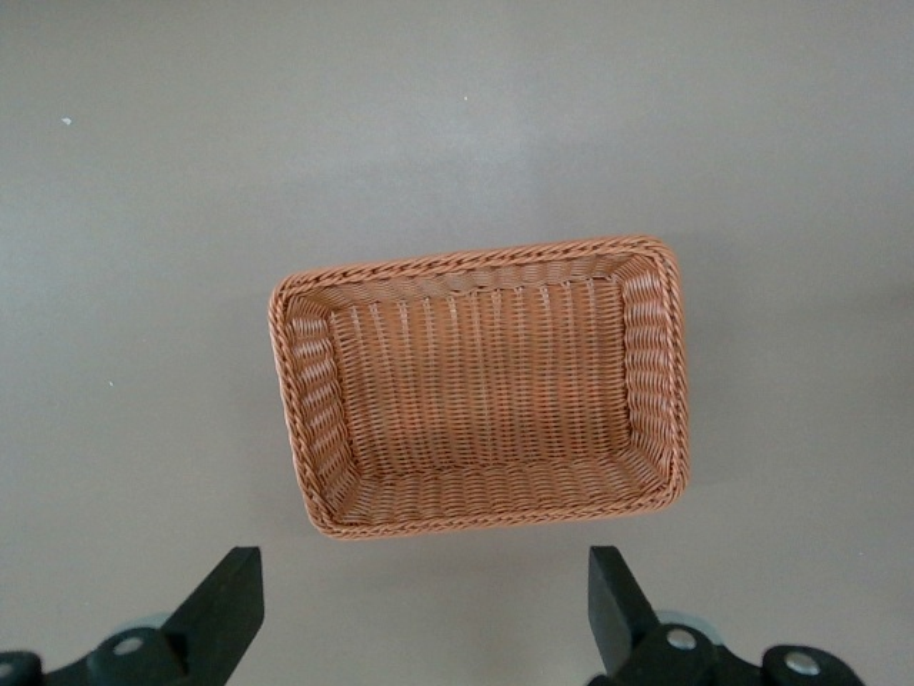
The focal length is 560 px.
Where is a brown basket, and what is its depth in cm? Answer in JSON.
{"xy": [487, 386], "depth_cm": 52.8}
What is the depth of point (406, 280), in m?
0.470
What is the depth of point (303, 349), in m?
0.483
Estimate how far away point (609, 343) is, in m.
0.517
